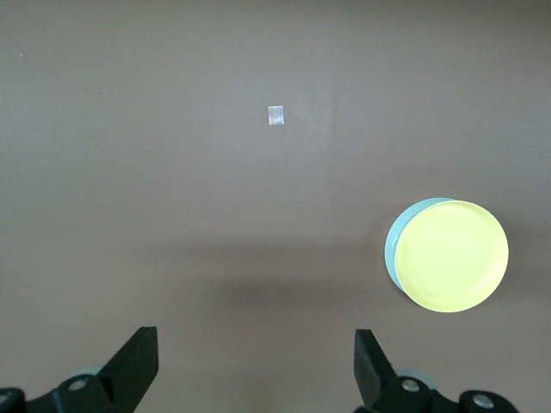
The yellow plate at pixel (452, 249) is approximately 17 cm in width.
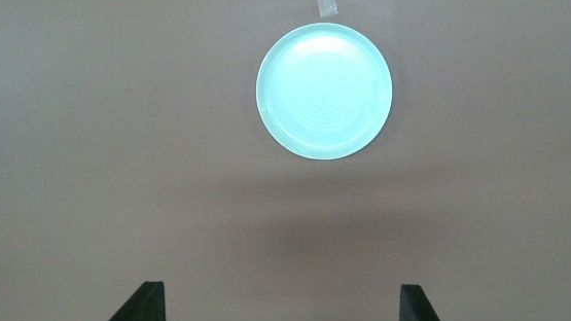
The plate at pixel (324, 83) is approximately 19 cm in width.
